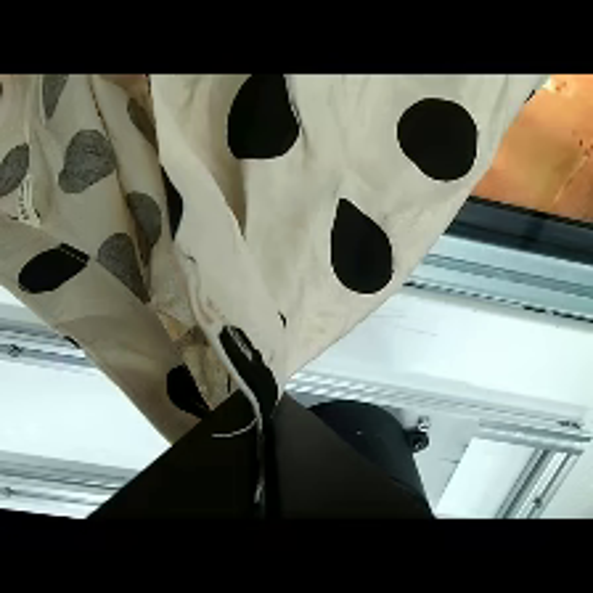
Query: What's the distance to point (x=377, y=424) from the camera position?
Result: 439 millimeters
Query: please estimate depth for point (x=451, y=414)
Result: 457 millimeters
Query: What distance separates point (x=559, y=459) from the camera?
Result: 483 millimeters
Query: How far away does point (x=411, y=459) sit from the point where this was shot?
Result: 439 millimeters
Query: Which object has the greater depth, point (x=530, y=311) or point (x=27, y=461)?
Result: Point (x=27, y=461)
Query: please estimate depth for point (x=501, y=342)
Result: 426 millimeters
